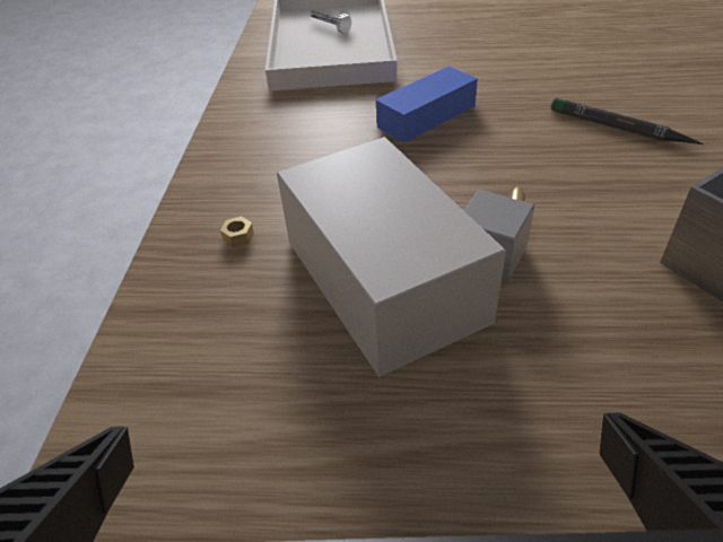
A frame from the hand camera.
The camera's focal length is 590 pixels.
Taken left-right from the claw, the nut is located 8.8 centimeters left.
The approach depth from the fingertips to the box at (x=391, y=252) is about 19.4 centimeters.
Along where the gripper points, the separation between its tips and the block at (x=503, y=224) is 24.2 centimeters.
Expressed in the hand's own frame, the displacement to the marker is 21.5 centimeters right, 4.4 centimeters up and 39.3 centimeters forward.
In the pointing direction, the distance still to close between the jaws and the nut is 30.7 centimeters.
